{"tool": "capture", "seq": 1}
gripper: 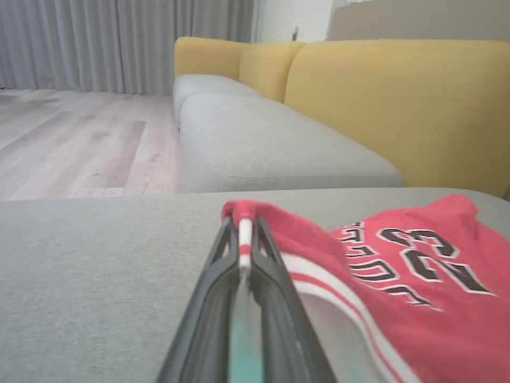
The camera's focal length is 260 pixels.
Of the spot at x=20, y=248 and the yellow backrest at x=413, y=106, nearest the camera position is the spot at x=20, y=248.
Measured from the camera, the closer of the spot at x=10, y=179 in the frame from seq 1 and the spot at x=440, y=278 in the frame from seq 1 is the spot at x=440, y=278 in the frame from seq 1.
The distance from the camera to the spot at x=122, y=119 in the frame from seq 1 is 207.9 cm.
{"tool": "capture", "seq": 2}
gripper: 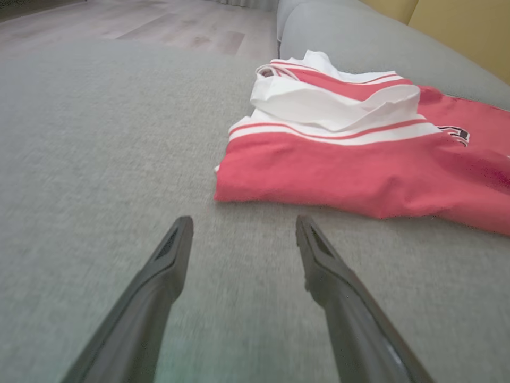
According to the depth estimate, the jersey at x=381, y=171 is 16.4 cm from the camera.
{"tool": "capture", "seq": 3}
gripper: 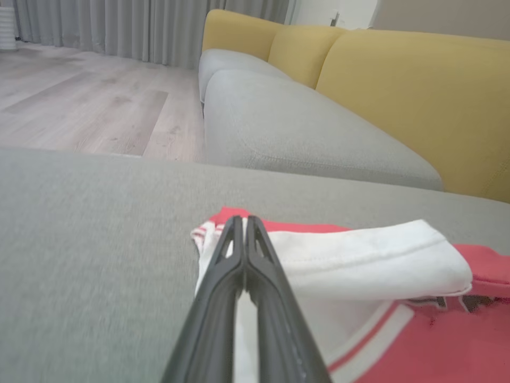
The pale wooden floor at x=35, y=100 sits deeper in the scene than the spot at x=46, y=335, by 120.9 cm.
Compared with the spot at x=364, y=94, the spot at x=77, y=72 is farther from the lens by 92.5 cm.
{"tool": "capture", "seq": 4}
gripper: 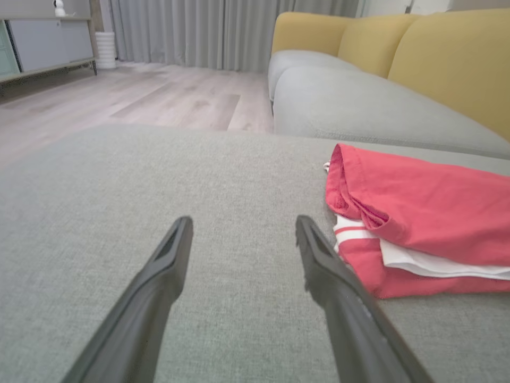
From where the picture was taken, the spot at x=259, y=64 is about 335.2 cm away.
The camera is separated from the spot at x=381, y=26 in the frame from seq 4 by 164.2 cm.
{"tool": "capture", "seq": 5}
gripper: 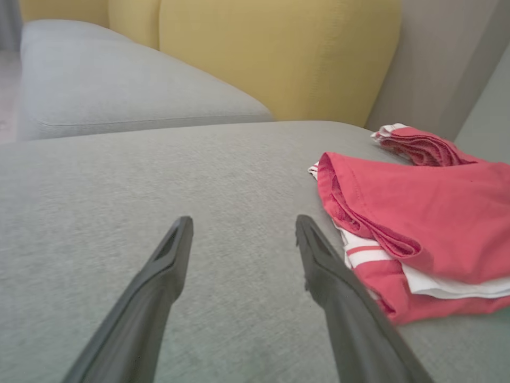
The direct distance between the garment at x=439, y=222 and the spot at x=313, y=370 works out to 15.9 cm.
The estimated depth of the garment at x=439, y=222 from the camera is 21.0 cm.
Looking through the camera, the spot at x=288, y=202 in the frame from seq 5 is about 23.1 cm away.
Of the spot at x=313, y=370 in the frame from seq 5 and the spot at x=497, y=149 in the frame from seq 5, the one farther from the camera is the spot at x=497, y=149 in the frame from seq 5.
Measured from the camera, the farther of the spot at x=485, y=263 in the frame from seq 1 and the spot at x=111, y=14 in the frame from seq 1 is the spot at x=111, y=14 in the frame from seq 1.
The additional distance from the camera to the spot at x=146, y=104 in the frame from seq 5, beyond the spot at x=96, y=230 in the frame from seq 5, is 35.1 cm.
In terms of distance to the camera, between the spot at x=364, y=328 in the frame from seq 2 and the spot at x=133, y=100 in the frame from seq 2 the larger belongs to the spot at x=133, y=100 in the frame from seq 2.
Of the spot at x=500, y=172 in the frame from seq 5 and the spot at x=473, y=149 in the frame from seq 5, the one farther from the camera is the spot at x=473, y=149 in the frame from seq 5.
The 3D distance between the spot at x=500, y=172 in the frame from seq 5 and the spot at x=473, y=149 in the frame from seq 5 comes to 79.8 cm.
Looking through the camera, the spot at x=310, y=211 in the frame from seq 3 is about 28.3 cm away.
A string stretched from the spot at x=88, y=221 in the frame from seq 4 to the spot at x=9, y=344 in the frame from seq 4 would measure 10.1 cm.
